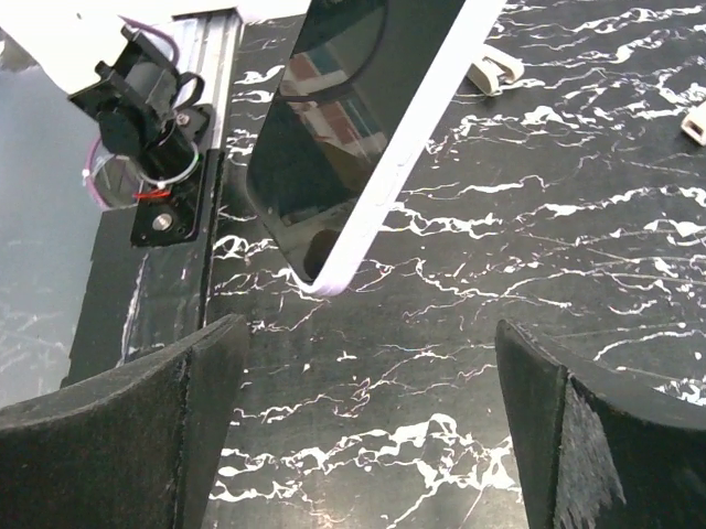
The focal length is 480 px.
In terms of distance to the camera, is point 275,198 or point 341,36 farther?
point 275,198

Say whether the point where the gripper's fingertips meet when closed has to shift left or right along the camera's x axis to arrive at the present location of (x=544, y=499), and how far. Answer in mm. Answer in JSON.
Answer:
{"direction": "right", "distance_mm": 37}

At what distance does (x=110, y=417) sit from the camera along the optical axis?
0.081 meters

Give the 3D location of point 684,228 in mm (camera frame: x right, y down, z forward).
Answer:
(299, -33, 404)

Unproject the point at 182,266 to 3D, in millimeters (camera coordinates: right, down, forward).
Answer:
(-167, 2, 489)

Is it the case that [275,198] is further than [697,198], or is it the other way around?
[697,198]

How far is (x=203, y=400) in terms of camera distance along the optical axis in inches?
4.70

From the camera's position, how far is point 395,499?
344 millimetres

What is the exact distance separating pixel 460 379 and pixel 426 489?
3.41 inches

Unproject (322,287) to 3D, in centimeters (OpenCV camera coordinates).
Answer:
(-0.9, 0.7, 15.7)

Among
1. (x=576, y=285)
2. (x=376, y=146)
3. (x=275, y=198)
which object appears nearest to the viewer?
(x=376, y=146)

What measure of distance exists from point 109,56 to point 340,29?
0.340 metres

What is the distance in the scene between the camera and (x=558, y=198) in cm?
44.4

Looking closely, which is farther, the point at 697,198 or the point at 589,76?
the point at 589,76

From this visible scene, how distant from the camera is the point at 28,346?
474mm

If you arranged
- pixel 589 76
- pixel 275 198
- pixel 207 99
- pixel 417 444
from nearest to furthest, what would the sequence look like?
pixel 275 198 → pixel 417 444 → pixel 589 76 → pixel 207 99

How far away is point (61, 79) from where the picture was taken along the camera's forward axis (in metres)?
0.417

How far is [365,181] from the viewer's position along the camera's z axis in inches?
5.46

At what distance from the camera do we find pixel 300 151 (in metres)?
0.169

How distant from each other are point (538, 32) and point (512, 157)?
0.674 ft

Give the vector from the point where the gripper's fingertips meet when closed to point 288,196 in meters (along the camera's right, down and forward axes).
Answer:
(-0.028, -0.043, 0.025)

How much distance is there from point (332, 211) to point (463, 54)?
0.195 feet

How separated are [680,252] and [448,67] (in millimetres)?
380

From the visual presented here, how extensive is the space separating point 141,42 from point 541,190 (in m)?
0.389

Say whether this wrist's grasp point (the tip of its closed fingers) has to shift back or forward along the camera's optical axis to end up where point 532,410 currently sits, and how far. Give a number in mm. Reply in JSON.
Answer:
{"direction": "back", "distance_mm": 39}

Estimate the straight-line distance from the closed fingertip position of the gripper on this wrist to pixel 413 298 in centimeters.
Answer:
27.8

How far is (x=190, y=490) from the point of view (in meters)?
0.111
